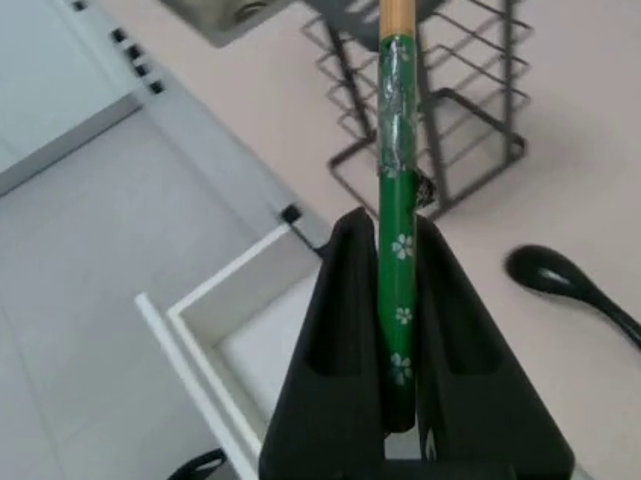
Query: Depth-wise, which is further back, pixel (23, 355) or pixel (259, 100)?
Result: pixel (23, 355)
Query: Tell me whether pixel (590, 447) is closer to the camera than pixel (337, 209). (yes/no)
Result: yes
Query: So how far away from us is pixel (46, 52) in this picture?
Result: 1.51 m
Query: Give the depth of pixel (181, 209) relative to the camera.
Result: 1.49 m
